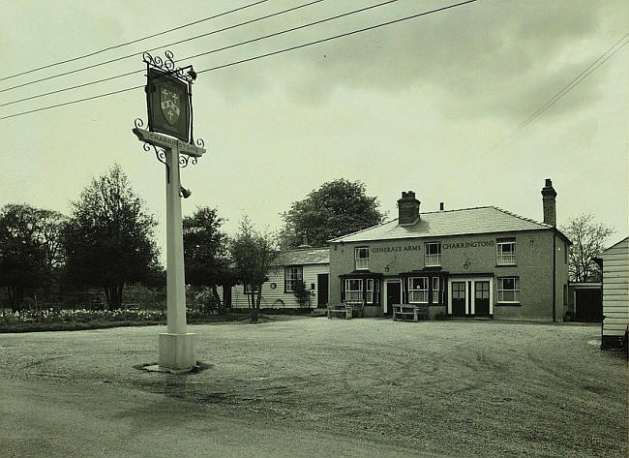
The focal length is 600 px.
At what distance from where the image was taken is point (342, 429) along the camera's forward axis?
7375 mm

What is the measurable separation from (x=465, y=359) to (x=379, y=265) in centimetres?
2310

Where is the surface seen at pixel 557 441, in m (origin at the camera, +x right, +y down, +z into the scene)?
(2.85, 2.48, 7.00)

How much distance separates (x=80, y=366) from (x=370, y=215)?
5370 centimetres

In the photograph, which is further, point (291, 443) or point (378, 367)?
point (378, 367)

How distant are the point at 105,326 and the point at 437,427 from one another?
2074 centimetres

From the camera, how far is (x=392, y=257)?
36438 mm

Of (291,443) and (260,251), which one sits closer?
(291,443)

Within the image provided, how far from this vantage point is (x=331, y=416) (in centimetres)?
806

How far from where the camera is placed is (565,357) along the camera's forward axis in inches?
565

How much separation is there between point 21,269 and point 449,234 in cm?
3081

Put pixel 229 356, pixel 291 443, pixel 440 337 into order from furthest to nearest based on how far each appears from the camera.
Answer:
pixel 440 337 > pixel 229 356 > pixel 291 443

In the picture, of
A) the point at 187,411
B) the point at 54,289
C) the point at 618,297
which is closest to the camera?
the point at 187,411

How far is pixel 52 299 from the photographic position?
148ft

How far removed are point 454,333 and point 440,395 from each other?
1225 cm

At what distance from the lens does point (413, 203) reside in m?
37.6

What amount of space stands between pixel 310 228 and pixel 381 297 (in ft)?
94.7

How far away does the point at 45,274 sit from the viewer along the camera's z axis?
4612 cm

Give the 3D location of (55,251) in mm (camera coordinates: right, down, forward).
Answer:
(-22804, 1961, 52625)

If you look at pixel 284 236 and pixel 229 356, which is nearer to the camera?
pixel 229 356

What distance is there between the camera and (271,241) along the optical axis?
34188mm

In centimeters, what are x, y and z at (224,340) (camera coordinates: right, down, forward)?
(-281, 346, 1855)

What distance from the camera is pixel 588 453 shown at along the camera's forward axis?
649cm
